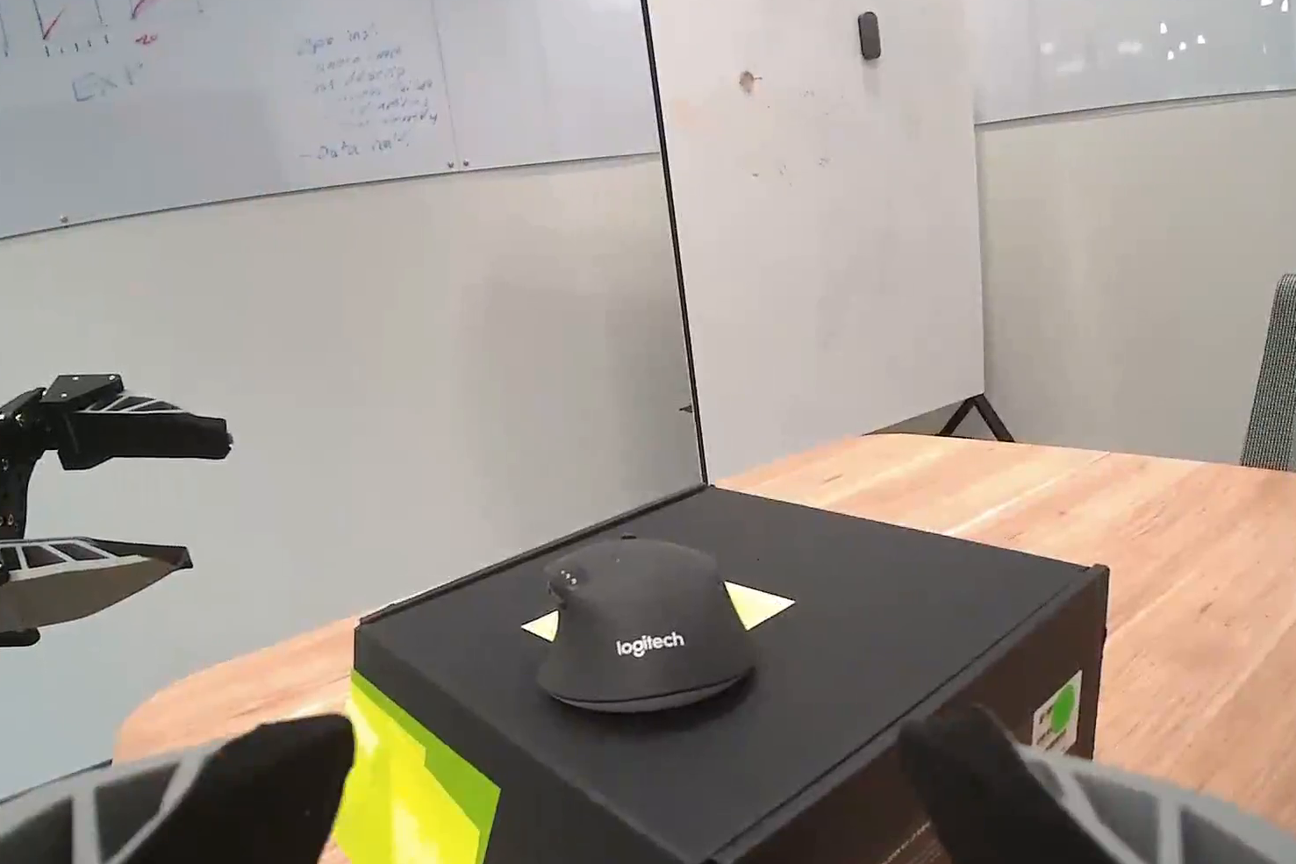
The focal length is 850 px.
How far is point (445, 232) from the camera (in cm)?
202.0
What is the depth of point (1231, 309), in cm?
222.3
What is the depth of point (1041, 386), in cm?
280.1
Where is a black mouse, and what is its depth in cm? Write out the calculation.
Location: (652, 631)
Opposite edges: (558, 618), (750, 637)
Size in the image = √((750 - 558)² + (637 - 618)²) = 193 px
True size ≈ 6.2 cm
Distance from the camera = focal length × true size / size in the image = 850 × 6.2 / 193 = 27.3 cm
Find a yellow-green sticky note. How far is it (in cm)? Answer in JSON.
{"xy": [418, 807], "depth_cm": 30.8}
